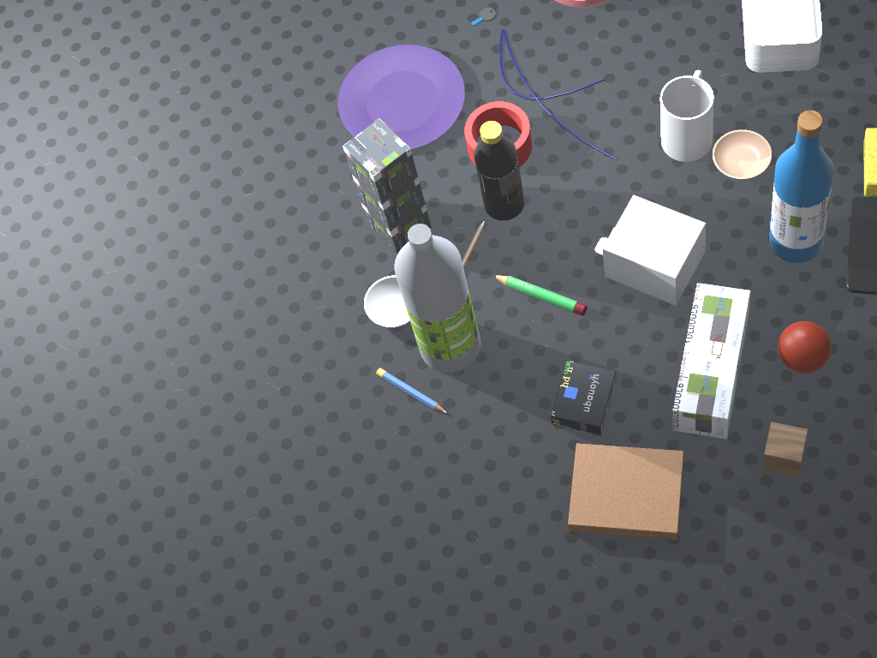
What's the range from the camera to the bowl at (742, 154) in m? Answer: 2.44 m.
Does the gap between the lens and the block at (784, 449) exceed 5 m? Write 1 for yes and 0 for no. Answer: 0
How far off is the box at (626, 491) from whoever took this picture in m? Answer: 2.20 m.
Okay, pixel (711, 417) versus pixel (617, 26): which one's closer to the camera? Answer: Pixel (711, 417).
